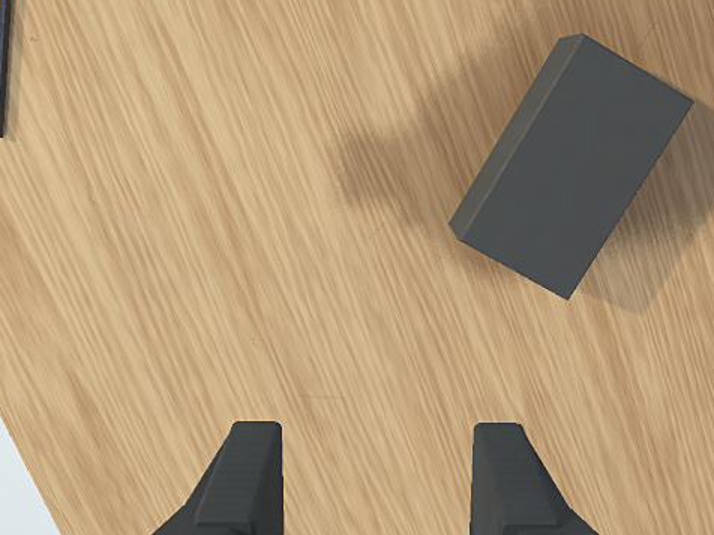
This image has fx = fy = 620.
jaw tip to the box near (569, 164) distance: 11.7 cm
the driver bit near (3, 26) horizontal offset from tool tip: 11.6 cm to the left
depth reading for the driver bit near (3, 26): 19.1 cm
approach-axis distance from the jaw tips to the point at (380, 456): 11.6 cm
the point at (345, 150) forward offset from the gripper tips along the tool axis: 11.8 cm
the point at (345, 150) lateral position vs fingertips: 1.1 cm to the left
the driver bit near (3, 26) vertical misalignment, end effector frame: 7.4 cm up
